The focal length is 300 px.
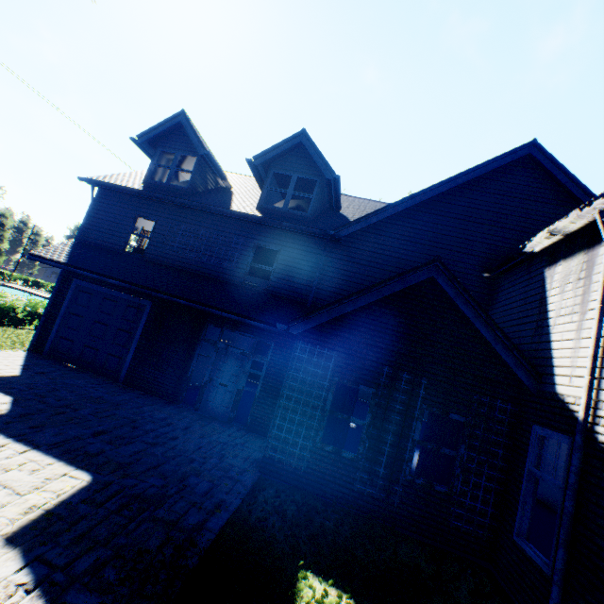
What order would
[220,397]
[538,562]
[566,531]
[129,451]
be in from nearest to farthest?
[566,531] < [538,562] < [129,451] < [220,397]

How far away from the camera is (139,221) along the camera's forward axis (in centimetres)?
1442

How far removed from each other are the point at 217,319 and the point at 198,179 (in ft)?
19.6

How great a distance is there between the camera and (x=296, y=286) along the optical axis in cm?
1025

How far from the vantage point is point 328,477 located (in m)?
6.71

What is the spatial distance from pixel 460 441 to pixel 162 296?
8.76 m

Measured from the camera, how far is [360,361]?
7.08 m

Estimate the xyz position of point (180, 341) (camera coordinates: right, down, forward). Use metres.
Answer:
(-4.20, 1.36, 10.47)

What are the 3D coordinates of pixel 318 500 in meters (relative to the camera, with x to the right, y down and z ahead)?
(0.36, 4.29, 6.52)

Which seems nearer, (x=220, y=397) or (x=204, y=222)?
(x=220, y=397)

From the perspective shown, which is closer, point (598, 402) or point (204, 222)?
point (598, 402)

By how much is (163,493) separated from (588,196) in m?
13.3

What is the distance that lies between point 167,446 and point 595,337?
839cm

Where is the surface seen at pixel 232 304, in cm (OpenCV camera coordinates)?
(-216, 7, 942)

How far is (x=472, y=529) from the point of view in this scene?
614 cm

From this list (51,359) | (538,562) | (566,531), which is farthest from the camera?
(51,359)

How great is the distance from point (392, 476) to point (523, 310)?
500 centimetres

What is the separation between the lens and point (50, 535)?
3.76 m

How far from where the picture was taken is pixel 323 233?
32.9 feet

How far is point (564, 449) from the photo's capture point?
11477mm

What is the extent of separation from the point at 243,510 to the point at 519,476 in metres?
5.24

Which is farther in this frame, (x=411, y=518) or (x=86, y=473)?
(x=411, y=518)

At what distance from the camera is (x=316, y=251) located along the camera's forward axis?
34.1 feet
